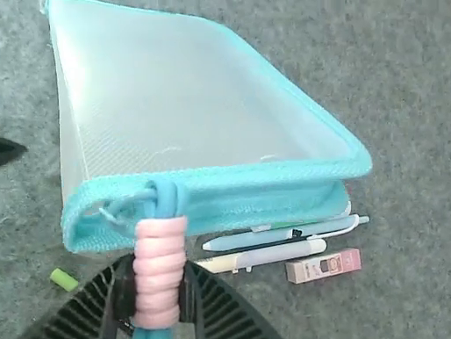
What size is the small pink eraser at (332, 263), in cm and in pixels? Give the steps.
Real span ~ 6.3 cm
Edges: (287, 274), (360, 257)
Span in the image = sqrt((360 - 287)**2 + (274 - 257)**2) = 75 px
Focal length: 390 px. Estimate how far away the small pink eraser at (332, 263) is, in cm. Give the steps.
Depth = focal length * real span / span in the image = 390 * 6.3 / 75 = 32.8 cm
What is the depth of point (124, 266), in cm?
13.0
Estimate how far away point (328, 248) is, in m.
0.331
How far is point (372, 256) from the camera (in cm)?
33.8
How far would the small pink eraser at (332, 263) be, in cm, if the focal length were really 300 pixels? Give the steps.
Depth = focal length * real span / span in the image = 300 * 6.3 / 75 = 25.2 cm
